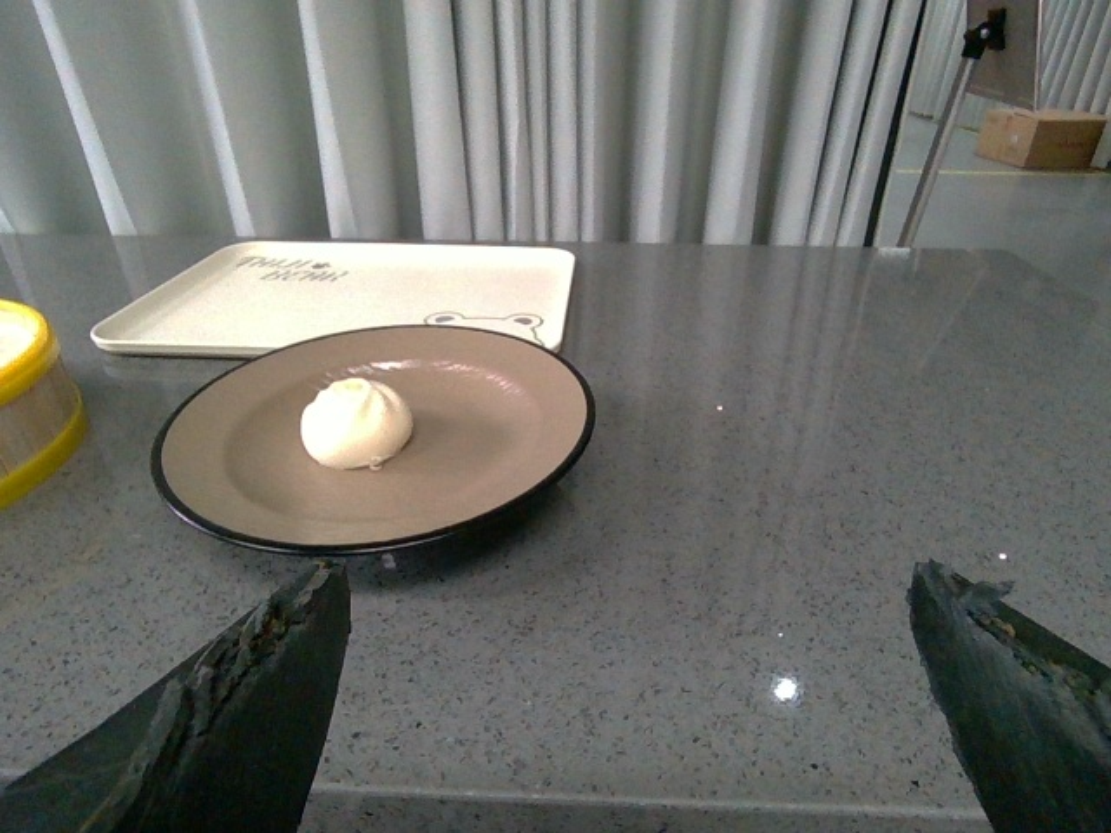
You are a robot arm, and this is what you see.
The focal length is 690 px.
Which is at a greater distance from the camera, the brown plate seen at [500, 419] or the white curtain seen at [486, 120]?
white curtain

